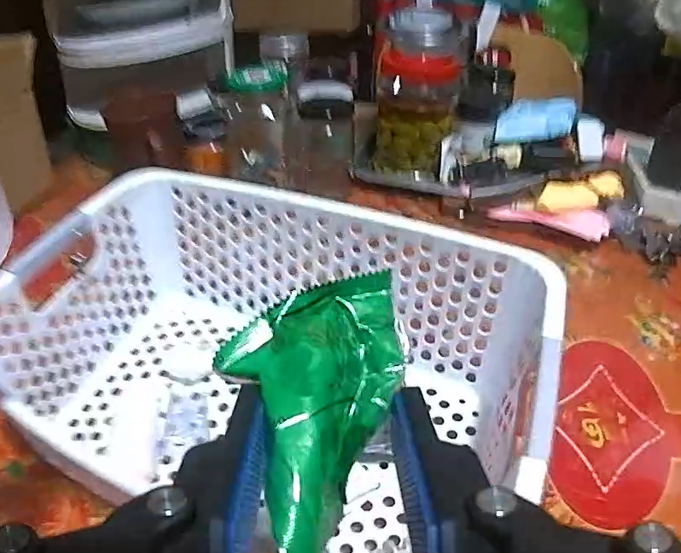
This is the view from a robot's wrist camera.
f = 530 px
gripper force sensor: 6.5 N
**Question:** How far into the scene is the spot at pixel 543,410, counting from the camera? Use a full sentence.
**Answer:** The depth at the spot at pixel 543,410 is 204 millimetres.

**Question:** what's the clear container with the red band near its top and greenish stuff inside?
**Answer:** it's a jar filled with something greenish.

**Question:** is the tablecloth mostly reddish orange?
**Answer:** yes, the tablecloth is mostly reddish orange.

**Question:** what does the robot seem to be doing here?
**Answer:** moving a packet into or out of a basket

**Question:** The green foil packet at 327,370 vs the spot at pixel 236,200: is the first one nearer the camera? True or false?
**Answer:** True.

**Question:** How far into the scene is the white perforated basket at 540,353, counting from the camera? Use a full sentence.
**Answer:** The white perforated basket at 540,353 appears at a camera distance of 229 millimetres.

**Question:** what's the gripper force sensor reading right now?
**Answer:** the gripper force sensor reads 6.5 N.

